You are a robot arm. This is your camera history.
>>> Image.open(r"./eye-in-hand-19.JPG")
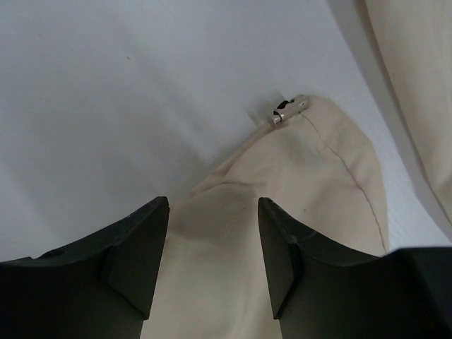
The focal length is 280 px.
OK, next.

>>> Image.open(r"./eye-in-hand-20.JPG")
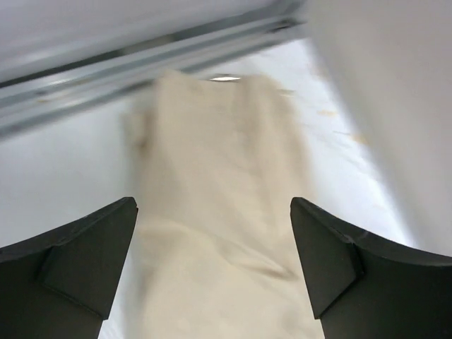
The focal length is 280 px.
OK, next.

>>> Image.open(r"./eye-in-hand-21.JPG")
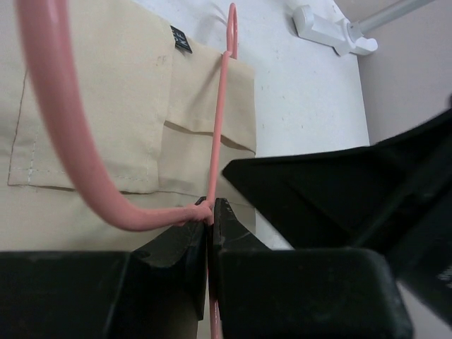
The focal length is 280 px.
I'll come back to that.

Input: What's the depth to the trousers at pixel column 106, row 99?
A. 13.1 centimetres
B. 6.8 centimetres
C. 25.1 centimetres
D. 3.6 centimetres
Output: A. 13.1 centimetres
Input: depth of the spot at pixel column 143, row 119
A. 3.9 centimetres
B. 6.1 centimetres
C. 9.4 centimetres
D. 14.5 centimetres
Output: D. 14.5 centimetres
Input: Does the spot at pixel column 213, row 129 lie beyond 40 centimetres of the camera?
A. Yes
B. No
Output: B. No
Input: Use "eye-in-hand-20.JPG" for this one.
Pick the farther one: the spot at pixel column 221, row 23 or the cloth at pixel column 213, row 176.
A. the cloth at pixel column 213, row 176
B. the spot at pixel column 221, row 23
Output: B. the spot at pixel column 221, row 23
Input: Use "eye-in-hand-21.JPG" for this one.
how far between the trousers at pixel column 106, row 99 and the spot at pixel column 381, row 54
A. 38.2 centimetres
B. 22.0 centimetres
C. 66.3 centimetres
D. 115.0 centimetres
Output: C. 66.3 centimetres
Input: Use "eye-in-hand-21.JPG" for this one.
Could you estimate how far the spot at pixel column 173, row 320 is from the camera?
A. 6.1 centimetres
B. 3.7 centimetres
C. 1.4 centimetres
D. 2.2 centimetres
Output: A. 6.1 centimetres
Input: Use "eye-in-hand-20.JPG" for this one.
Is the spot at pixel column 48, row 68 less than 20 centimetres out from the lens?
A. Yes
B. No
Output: B. No
